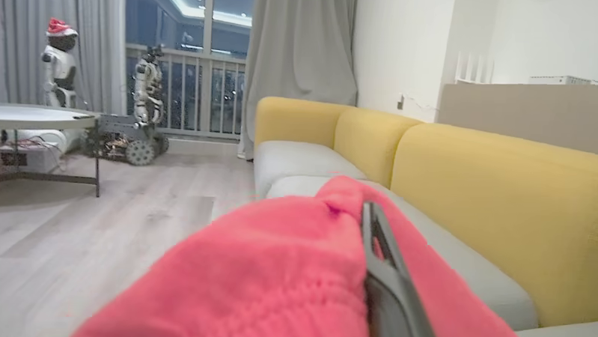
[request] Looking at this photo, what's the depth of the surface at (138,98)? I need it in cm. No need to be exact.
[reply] 316 cm.
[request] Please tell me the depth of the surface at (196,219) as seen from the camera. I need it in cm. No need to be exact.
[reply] 212 cm.
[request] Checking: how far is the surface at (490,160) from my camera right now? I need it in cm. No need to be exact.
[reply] 110 cm.
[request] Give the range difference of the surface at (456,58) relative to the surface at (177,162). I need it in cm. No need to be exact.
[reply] -138 cm.
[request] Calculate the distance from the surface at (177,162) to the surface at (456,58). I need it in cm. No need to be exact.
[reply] 241 cm.
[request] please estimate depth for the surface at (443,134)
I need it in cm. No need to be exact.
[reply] 146 cm.
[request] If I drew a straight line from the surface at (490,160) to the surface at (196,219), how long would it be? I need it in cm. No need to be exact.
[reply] 155 cm.
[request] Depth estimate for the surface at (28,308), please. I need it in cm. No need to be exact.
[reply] 128 cm.
